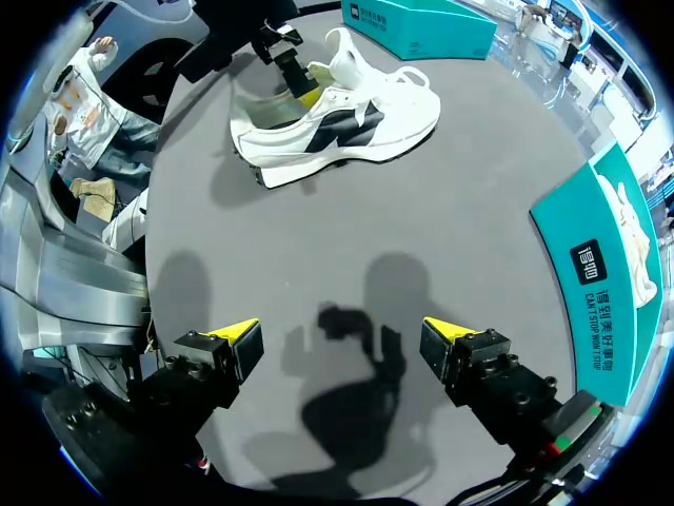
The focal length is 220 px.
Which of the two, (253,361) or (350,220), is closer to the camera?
(253,361)

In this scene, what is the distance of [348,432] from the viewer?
19.2 cm

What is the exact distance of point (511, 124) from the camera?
29.5 centimetres

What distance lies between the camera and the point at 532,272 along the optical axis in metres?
0.222

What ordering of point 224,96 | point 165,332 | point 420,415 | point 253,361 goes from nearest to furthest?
point 253,361, point 420,415, point 165,332, point 224,96

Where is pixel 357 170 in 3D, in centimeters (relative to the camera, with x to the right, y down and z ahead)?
(2.1, -9.6, 28.6)

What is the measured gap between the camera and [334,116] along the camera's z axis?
0.719 ft

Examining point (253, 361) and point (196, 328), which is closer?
point (253, 361)

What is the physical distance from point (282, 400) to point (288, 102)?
384 millimetres

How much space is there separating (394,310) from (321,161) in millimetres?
203

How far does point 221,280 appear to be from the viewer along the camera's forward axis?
259 mm

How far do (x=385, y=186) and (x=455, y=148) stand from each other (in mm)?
136

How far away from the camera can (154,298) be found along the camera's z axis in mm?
260

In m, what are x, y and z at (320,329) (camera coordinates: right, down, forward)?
(-0.023, 0.096, 0.233)

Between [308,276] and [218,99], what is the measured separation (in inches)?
18.38

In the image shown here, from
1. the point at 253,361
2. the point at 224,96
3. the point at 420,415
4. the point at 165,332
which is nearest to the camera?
the point at 253,361

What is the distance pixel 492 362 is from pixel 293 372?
220 millimetres

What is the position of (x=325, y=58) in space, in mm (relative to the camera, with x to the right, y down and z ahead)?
(-37, -429, 389)

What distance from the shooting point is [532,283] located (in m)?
0.218

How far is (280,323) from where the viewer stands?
0.239 m

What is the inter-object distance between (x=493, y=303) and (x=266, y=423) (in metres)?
0.319

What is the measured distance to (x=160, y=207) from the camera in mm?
309

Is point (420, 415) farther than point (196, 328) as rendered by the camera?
No
